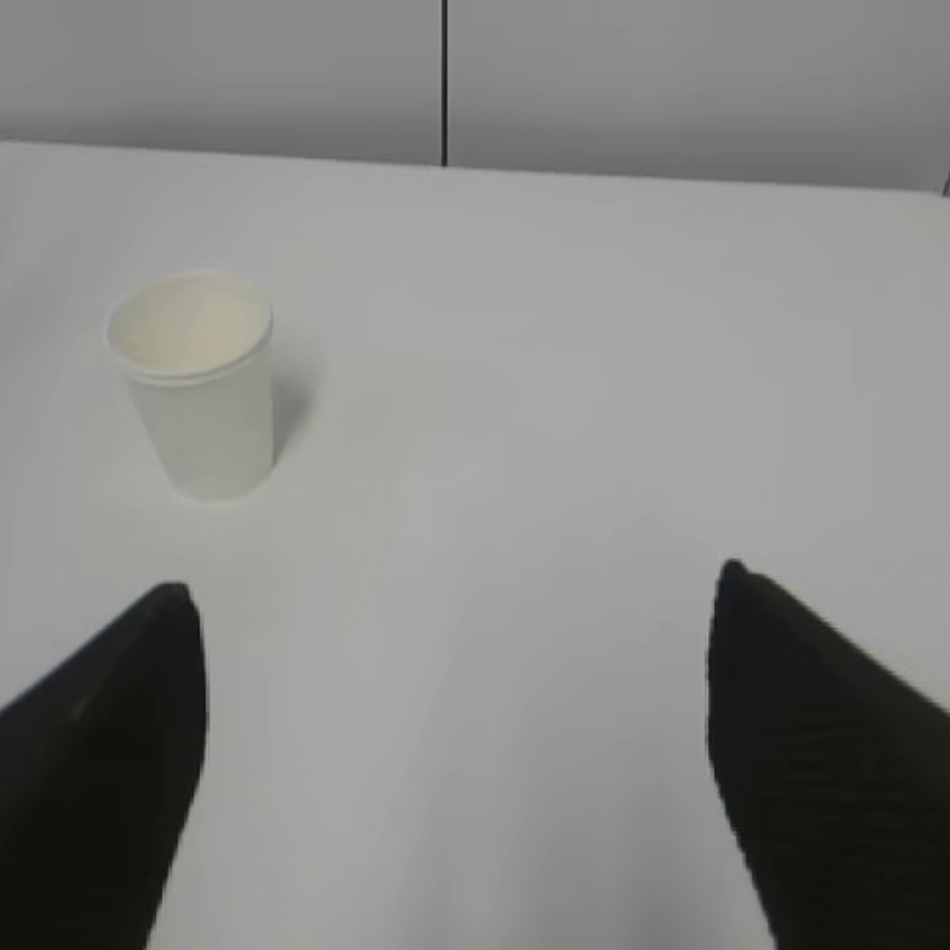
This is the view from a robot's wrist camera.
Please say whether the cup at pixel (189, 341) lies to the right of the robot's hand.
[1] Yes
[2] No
[2]

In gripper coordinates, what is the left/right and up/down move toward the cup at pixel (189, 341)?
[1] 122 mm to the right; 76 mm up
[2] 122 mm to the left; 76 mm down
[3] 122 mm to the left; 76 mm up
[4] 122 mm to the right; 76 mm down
[2]

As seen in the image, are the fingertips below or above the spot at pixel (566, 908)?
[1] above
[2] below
[1]

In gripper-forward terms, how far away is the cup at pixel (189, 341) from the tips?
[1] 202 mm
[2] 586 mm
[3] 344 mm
[3]

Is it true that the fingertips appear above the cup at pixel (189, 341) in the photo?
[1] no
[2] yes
[1]

